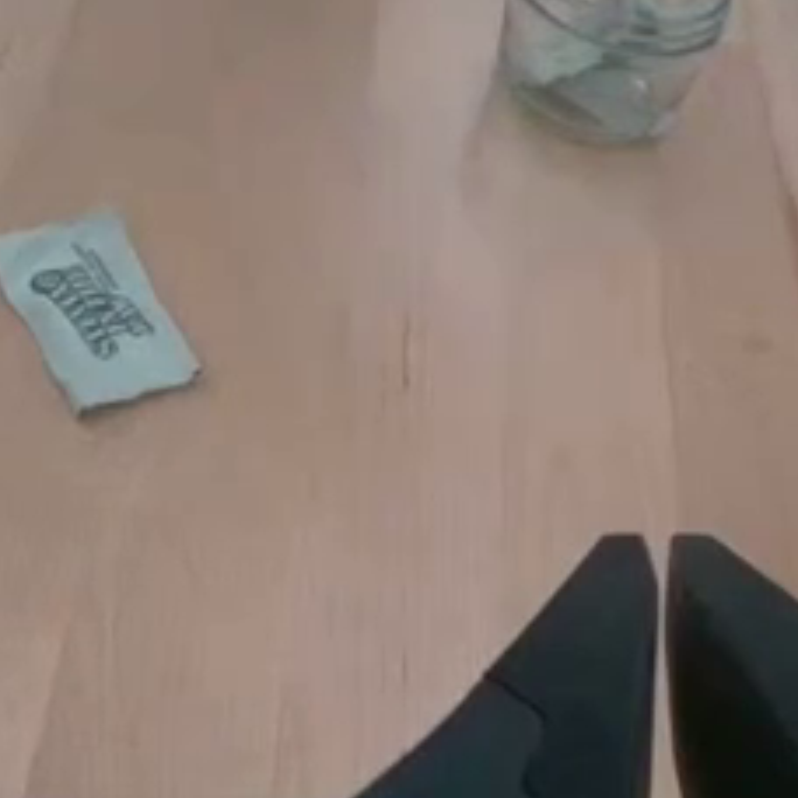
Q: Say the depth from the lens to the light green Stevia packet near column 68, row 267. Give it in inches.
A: Approx. 11.5 in
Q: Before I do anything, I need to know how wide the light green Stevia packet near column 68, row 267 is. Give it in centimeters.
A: Approx. 3.1 cm
